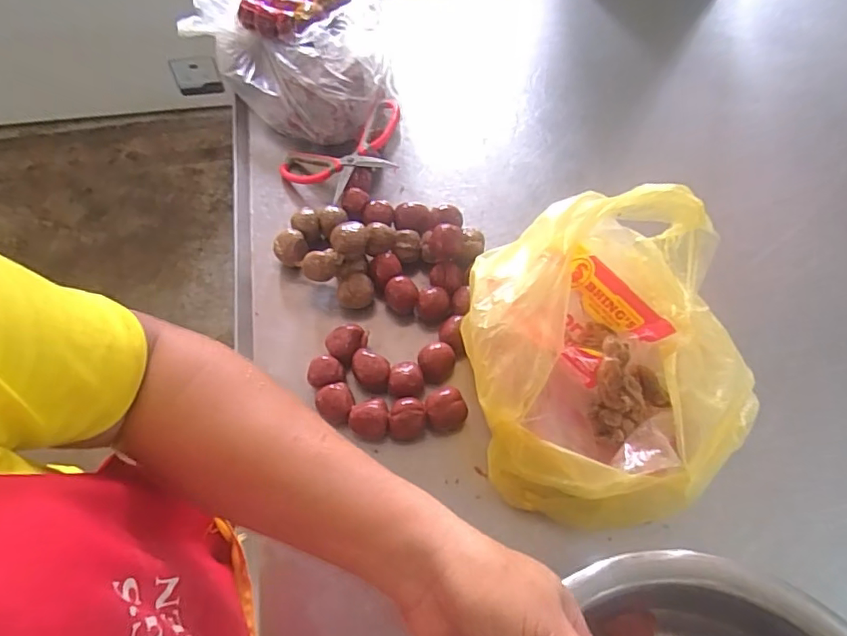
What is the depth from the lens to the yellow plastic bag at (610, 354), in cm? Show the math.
Edges: (597, 192), (597, 528)
Physical size parallel to the image plane ≈ 27.8 cm
Size in pixels = 528 − 192 = 336 px
Focal length ≈ 530 px
Depth = focal length × physical size ÷ size in pixels = 530 × 27.8 ÷ 336 = 43.9 cm
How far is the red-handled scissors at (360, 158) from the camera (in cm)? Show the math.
Edges: (281, 178), (400, 109)
Physical size parallel to the image plane ≈ 15.5 cm
Size in pixels = √((400 − 281)² + (178 − 109)²) = 138 px
Depth = focal length × physical size ÷ size in pixels = 530 × 15.5 ÷ 138 = 59.5 cm
